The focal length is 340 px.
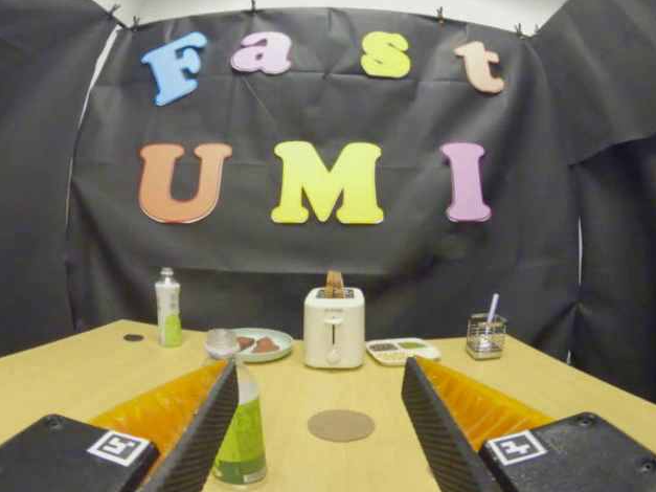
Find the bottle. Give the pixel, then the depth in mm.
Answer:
(242, 433), 246 mm

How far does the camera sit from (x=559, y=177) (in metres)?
0.932

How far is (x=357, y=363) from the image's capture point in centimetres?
64.6

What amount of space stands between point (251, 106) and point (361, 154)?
40.4 centimetres

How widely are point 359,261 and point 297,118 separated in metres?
0.542

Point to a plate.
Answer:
[285, 345]

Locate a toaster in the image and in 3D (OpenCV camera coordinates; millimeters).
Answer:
[334,327], at (12, 181, 641)

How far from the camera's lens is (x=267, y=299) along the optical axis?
3.063 ft

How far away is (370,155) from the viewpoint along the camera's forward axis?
3.250 ft

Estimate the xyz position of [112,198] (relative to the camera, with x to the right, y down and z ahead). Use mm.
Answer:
(-674, -162, 889)

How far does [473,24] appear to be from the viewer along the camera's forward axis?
39.23 inches

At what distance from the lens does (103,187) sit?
880mm

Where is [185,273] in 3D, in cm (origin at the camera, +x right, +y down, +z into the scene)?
(-41.4, 9.6, 92.0)

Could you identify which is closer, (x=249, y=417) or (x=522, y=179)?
(x=249, y=417)

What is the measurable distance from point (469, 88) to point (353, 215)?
678mm

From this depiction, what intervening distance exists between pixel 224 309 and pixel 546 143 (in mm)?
1229

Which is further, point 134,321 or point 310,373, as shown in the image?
point 134,321

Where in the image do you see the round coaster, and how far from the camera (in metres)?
[341,425], 0.405 metres

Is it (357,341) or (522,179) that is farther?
(522,179)

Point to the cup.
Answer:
[221, 342]

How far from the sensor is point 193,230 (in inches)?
36.91

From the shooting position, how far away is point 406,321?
0.956 m
